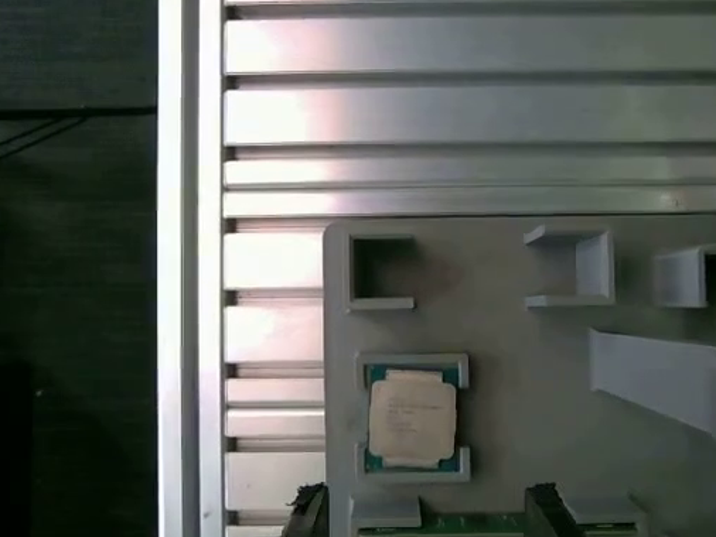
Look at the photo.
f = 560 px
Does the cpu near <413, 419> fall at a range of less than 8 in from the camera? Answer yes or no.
No
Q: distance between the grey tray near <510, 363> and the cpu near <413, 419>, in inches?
2.4 in
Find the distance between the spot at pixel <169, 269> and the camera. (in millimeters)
314 mm
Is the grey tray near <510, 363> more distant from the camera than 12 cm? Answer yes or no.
Yes
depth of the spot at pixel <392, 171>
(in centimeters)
30.9 cm
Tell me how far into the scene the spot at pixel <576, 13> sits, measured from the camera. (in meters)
0.308 m
